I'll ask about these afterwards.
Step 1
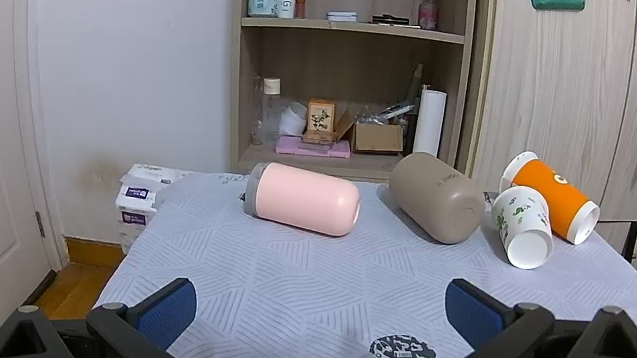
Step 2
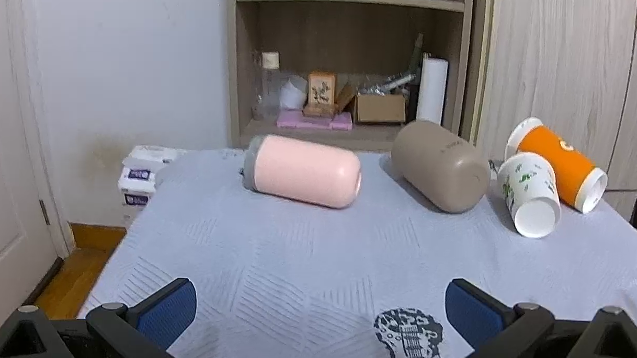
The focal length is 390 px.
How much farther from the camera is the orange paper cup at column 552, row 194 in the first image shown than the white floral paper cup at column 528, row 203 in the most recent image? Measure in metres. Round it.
0.09 metres
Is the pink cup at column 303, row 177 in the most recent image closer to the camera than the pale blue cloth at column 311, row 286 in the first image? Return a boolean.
false
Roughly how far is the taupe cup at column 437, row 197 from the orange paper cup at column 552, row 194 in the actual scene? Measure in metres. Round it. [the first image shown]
0.19 metres
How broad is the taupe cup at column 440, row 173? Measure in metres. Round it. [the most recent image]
0.07 metres
